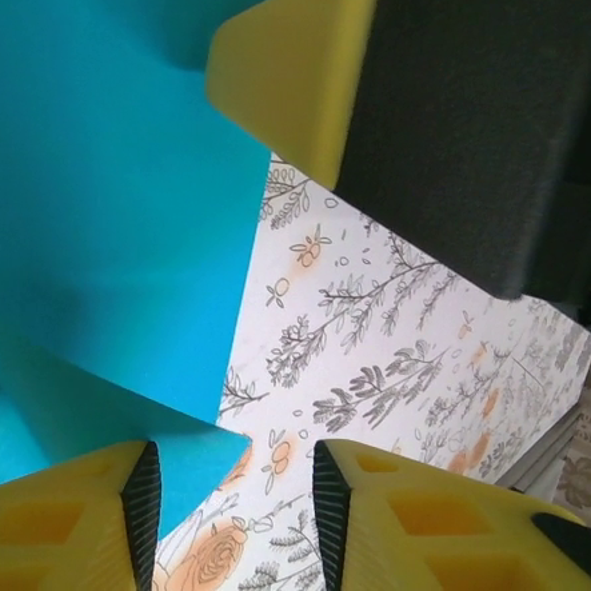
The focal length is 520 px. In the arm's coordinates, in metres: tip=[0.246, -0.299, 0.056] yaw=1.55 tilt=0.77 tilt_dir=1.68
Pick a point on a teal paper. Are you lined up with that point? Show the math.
Teal paper: pixel (34, 210)
Spot straight below the gripper: (113, 374)
Gap right in the picture ≈ -0.014 m
Gap up in the picture ≈ 0.042 m
Picture right, in the arm's axes = (cos(yaw), sin(yaw)) = (cos(1.55), sin(1.55)) = (0.021, 1.000)
Picture up, in the arm's axes = (-sin(yaw), cos(yaw)) = (-1.000, 0.021)
Move = gap right * picture right + gap up * picture up = -0.014 * (0.021, 1.000) + 0.042 * (-1.000, 0.021) = (-0.042, -0.013) m
Target = tip + move = (0.246, -0.299) + (-0.042, -0.013) = (0.204, -0.312) m
Length of the move = sqrt((-0.042)^2 + (-0.013)^2) = 0.044 m
Lined up (within 0.02 m)? 0.044 >= 0.02, so no
